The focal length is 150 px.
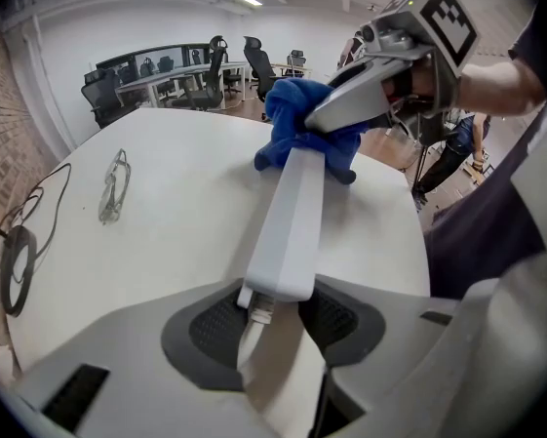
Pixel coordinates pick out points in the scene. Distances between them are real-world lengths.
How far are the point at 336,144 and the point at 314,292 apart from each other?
12.6cm

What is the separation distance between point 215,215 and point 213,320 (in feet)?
0.322

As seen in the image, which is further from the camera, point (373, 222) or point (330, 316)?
point (373, 222)

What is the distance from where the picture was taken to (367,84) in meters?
0.070

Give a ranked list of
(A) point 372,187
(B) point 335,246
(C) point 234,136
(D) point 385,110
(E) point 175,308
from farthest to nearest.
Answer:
(C) point 234,136, (A) point 372,187, (B) point 335,246, (D) point 385,110, (E) point 175,308

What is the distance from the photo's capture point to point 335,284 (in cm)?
8.7

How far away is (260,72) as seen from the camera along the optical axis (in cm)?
125.9

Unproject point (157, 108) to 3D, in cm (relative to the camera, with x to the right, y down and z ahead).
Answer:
(-36.2, -33.3, 30.6)

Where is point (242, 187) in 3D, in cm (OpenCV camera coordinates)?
(-3.6, -3.6, 16.5)

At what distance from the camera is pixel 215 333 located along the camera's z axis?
0.067 m

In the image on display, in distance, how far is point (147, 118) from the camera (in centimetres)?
26.6

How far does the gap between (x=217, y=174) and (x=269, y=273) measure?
144 mm

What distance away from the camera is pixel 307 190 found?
11.1 cm

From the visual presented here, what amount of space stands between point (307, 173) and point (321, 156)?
0.025 meters

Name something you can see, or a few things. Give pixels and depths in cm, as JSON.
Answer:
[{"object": "blue cloth", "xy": [299, 129], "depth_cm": 12.3}, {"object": "white table", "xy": [172, 244], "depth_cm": 12.0}, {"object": "white power strip", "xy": [293, 209], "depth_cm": 10.5}]

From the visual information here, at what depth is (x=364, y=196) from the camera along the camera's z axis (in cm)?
17.9

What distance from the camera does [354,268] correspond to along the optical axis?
127mm

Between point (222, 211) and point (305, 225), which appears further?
point (222, 211)
